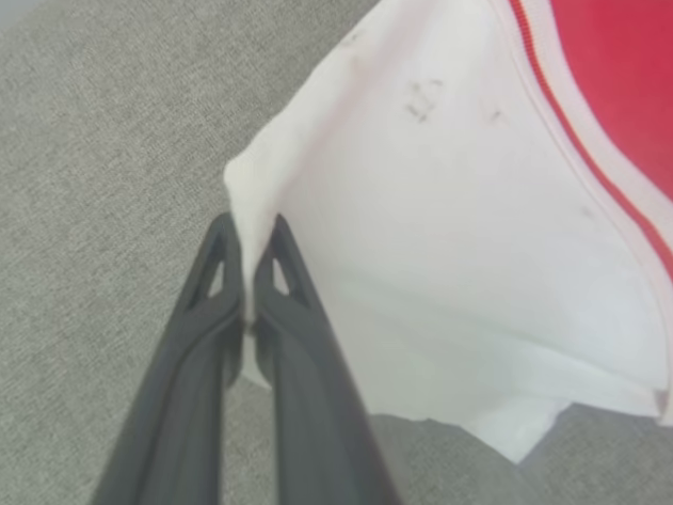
(1) In this picture, how far from the camera is the spot at pixel x=55, y=261 (centimeters)?
Solution: 19 centimetres
(2) In this picture, how far from the camera is the spot at pixel x=26, y=484 (centimeters)?
Solution: 18 centimetres
(3) In this picture, how far from the camera is the garment at x=657, y=88 (centimeters)?
Solution: 16 centimetres
(4) In this picture, how far from the camera is the spot at pixel x=116, y=35 (centimeters)?
Solution: 21 centimetres
(5) In this picture, how far from the camera is the spot at pixel x=193, y=121 (centimeters)?
Solution: 20 centimetres
(6) In this picture, how far from the camera is the spot at pixel x=289, y=59 (centimeters)?
Solution: 20 centimetres
(7) Tell me the distance between the garment at x=657, y=88 and the spot at pixel x=193, y=121. [centimeters]
Solution: 16 centimetres
(8) is the spot at pixel x=607, y=92 further away than 30 centimetres from cam
Answer yes or no.
Solution: no
